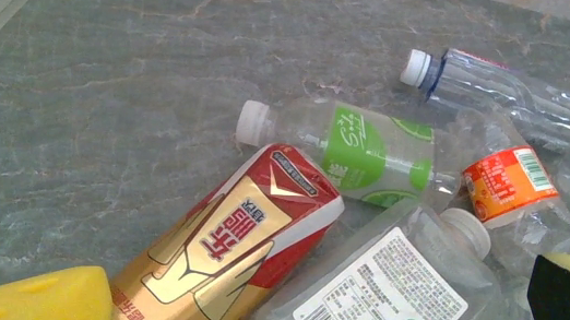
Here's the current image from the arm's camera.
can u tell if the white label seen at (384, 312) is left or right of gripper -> Going by the photo, right.
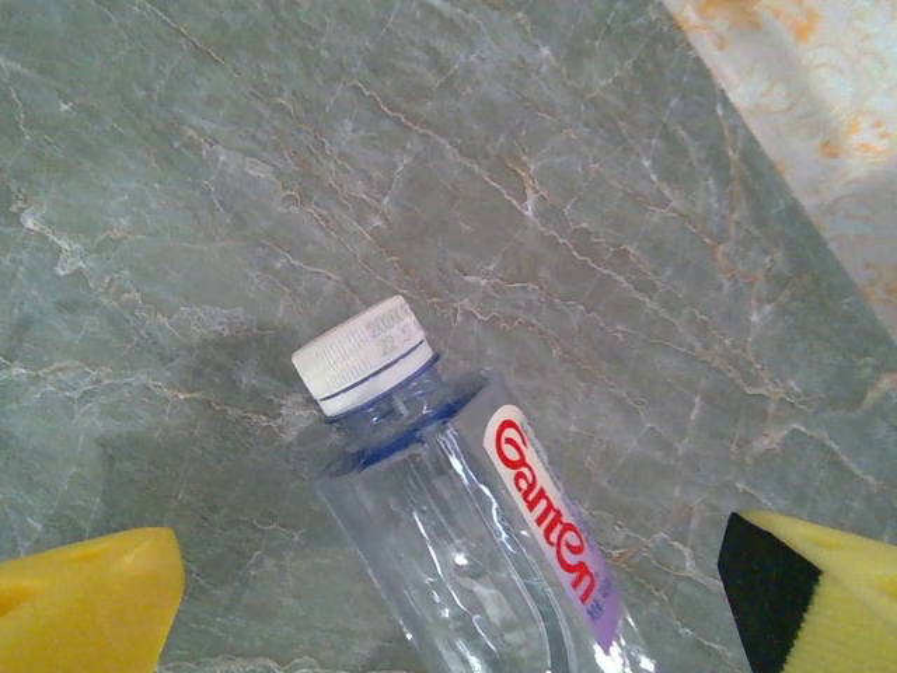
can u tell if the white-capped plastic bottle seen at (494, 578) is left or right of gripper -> Going by the photo, right.
